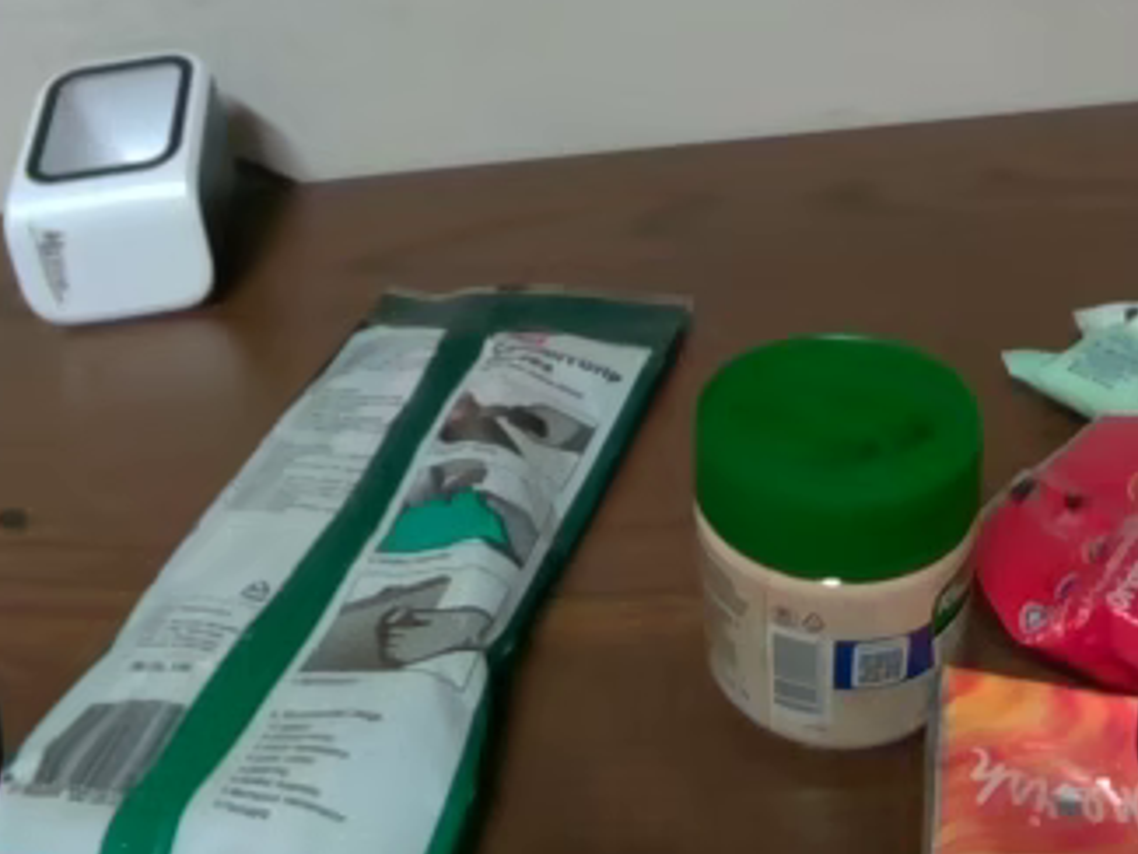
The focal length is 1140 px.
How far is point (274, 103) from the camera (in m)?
0.619
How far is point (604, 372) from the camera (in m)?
0.415
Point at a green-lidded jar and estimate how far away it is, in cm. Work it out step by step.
Position in the image: (838, 428)
Opposite edges: (840, 337), (840, 747)
Span in the image = 747 − 337 = 410 px
Physical span ≈ 9.9 cm
Depth = focal length × physical span ÷ span in the image = 1140 × 9.9 ÷ 410 = 27.5 cm
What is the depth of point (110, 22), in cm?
59.8
